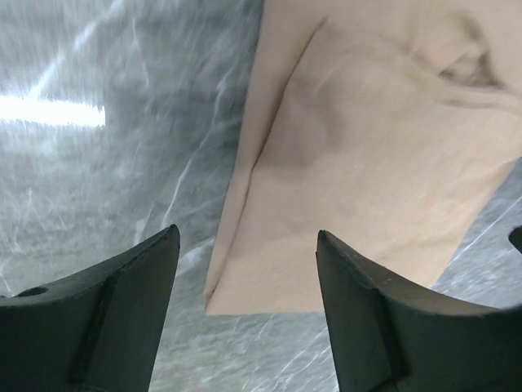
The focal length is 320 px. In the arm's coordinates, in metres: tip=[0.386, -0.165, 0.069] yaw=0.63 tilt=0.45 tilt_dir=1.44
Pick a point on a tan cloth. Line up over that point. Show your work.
Tan cloth: at (392, 139)
Spot straight below the gripper: (222, 179)
Gap right in the image ≈ 0.116 m
Gap up in the image ≈ 0.015 m
Image right, in the arm's axes = (cos(yaw), sin(yaw)) = (cos(0.63), sin(0.63)) = (0.808, 0.589)
Image up, in the arm's axes = (-sin(yaw), cos(yaw)) = (-0.589, 0.808)
Move = gap right × image right + gap up × image up = 0.116 × (0.808, 0.589) + 0.015 × (-0.589, 0.808) = (0.085, 0.080) m
Goal = tip + move = (0.386, -0.165) + (0.085, 0.080) = (0.471, -0.085) m
Distance to move = √(0.085² + 0.080²) = 0.117 m
Lined up already (within 0.02 m)? 0.117 ≥ 0.02, so no
